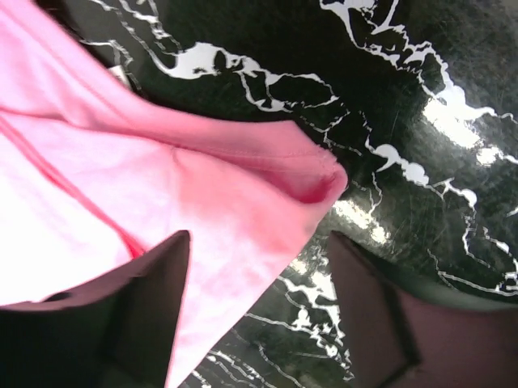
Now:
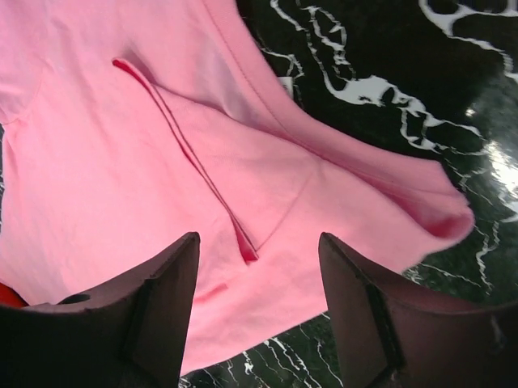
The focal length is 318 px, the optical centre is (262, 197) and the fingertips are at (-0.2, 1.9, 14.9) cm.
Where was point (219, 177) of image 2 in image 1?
[95, 194]
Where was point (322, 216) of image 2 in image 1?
[202, 210]
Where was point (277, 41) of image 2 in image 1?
[92, 28]
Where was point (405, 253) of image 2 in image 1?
[292, 230]
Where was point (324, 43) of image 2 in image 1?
[138, 18]
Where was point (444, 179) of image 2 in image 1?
[304, 138]
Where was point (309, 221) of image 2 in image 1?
[192, 219]
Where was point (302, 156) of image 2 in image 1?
[155, 150]
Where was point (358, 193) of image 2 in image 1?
[226, 176]
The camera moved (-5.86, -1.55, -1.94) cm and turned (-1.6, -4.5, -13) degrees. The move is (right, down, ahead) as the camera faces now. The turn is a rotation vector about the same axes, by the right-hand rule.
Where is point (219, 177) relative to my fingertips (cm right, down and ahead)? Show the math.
Same point in image 1: (95, 194)
Lens distortion: small
Without the rotation = (95, 194) rotated by (1.6, 4.5, 13) degrees = (131, 152)
Disparity in x = 131 - 219 = -88 px
Pixels from centre = 131 - 262 = -131 px
Depth = (focal length × move right - pixels from centre × move ahead) / disparity = (318 × (-5.86) - (-131) × (-1.94)) / (-88) = (-1863.48 - 254.14) / (-88) = -2117.62 / (-88) = 24.1 cm
Right of the camera = (x - centre x) × depth / focal length = (219 - 262) × 24.1 / 318 = -3.3 cm
Down from the camera = (y - centre y) × depth / focal length = (177 - 197) × 24.1 / 318 = -1.5 cm
From the fingertips = (right, down, depth) - fingertips = (-3.3, -1.5, 24.1) - (-0.2, 1.9, 14.9) = (-3.1, -3.4, 9.2) cm
Would closing now pinch that exact spot? no
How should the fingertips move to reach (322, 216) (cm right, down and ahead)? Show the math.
Same point in image 1: (202, 210)
Lens distortion: small
Without the rotation = (202, 210) rotated by (1.6, 4.5, 13) degrees = (227, 190)
Disparity in x = 227 - 322 = -95 px
Pixels from centre = 227 - 262 = -35 px
Depth = (focal length × move right - pixels from centre × move ahead) / disparity = (318 × (-5.86) - (-35) × (-1.94)) / (-95) = (-1863.48 - 67.9) / (-95) = -1931.38 / (-95) = 20.3 cm
Right of the camera = (x - centre x) × depth / focal length = (322 - 262) × 20.3 / 318 = 3.8 cm
Down from the camera = (y - centre y) × depth / focal length = (216 - 197) × 20.3 / 318 = 1.2 cm
From the fingertips = (right, down, depth) - fingertips = (3.8, 1.2, 20.3) - (-0.2, 1.9, 14.9) = (4.0, -0.7, 5.4) cm
Would closing now pinch that exact spot? no
